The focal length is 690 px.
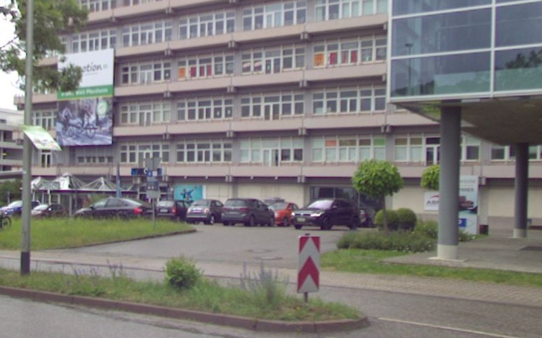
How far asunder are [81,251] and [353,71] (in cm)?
4212

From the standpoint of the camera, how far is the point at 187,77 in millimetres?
71175

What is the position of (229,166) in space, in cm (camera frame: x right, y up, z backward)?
(-425, 22, -6846)

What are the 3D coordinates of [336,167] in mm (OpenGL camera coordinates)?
(5545, 92, -63612)

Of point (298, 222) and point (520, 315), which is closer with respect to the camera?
point (520, 315)

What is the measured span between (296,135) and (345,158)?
4.96m

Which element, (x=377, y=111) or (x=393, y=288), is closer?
(x=393, y=288)

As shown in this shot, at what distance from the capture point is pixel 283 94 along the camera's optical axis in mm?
66289

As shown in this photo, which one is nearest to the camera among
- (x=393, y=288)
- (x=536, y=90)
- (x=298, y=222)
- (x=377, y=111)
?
(x=393, y=288)

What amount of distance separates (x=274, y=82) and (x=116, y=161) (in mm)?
20621

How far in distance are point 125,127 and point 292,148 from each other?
20.1m

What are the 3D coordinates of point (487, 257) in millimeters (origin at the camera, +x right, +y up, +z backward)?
(6078, -2486, -21123)

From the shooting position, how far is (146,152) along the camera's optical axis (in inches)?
2942

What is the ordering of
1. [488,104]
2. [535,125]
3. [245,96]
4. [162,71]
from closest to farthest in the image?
[488,104], [535,125], [245,96], [162,71]

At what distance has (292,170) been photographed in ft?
211

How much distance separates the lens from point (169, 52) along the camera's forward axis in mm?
70704

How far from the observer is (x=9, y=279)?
501 inches

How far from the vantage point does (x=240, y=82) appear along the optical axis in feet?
220

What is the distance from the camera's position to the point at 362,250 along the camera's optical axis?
73.9 ft

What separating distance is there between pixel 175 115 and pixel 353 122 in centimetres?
1944

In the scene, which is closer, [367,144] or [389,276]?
[389,276]

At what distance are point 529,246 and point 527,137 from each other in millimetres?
4654

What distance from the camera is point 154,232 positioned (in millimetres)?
27483
